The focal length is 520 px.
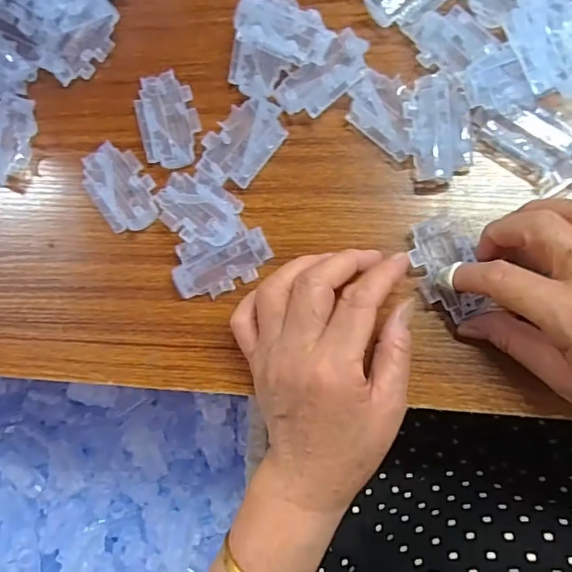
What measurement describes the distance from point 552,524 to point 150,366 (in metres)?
0.297

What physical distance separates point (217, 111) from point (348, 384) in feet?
0.740

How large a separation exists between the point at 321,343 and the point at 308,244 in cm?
9.4

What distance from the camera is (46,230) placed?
0.402 metres

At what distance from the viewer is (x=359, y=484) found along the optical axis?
300mm

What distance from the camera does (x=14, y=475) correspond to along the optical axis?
2.356ft

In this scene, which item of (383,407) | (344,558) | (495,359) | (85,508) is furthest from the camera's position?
(85,508)

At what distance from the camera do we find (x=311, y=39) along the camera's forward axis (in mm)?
356

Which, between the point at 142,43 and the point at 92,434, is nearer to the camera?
the point at 142,43

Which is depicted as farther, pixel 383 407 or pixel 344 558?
pixel 344 558

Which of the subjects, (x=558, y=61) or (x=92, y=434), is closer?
(x=558, y=61)

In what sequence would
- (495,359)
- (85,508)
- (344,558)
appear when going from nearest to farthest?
(495,359)
(344,558)
(85,508)

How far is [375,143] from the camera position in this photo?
1.177 ft

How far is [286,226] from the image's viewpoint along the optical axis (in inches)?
14.42

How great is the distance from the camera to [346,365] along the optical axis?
0.282 meters

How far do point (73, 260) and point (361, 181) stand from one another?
0.220 meters

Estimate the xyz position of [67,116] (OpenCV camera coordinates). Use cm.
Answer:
(-17.0, -13.1, 40.9)

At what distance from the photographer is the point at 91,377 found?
37.6cm

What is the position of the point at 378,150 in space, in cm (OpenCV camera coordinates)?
(6.4, -9.3, 35.9)

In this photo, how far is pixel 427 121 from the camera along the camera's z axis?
34.1 centimetres

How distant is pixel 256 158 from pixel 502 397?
0.227 metres

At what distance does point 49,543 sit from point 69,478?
92 millimetres

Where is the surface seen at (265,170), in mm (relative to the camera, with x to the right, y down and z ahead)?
(-15, -82, 373)
